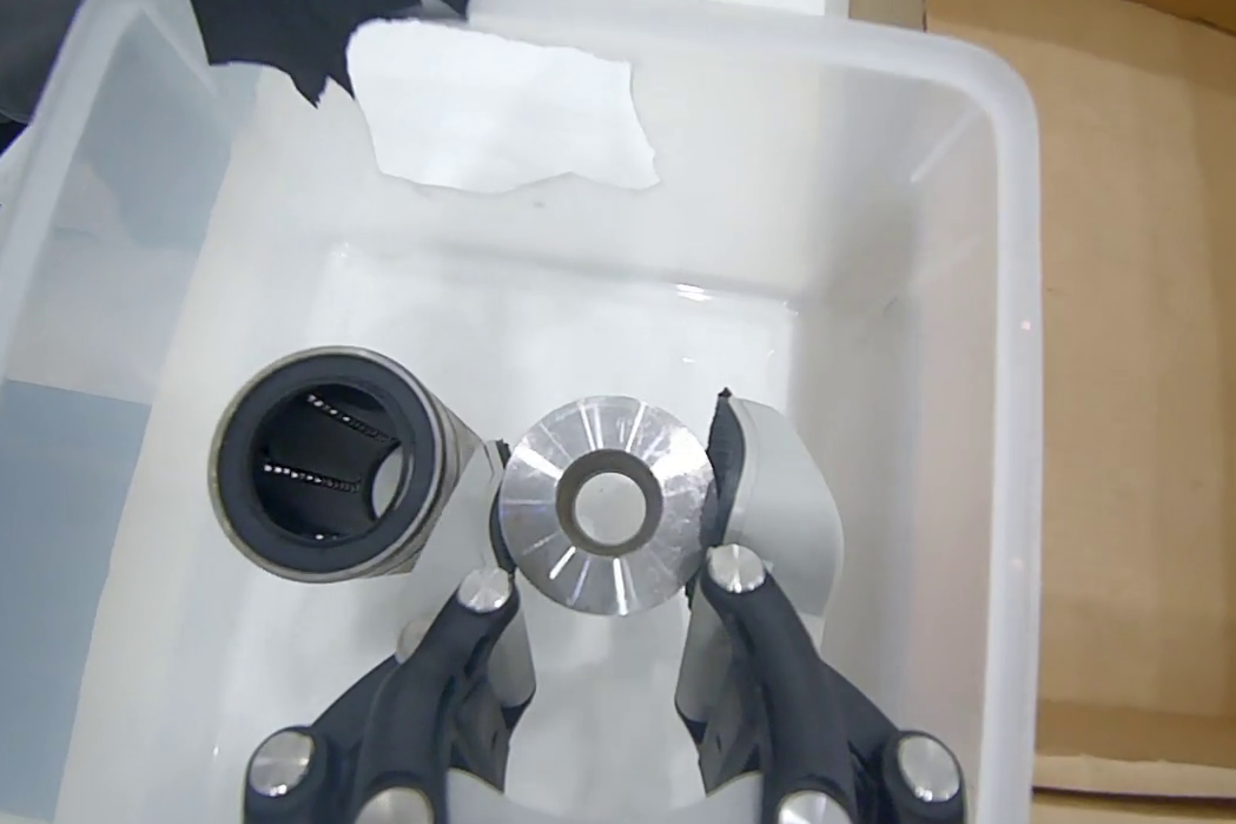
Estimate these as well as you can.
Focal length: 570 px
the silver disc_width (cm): 3.9
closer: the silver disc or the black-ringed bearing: silver disc
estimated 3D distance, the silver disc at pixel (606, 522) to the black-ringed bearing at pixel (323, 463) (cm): 8.4
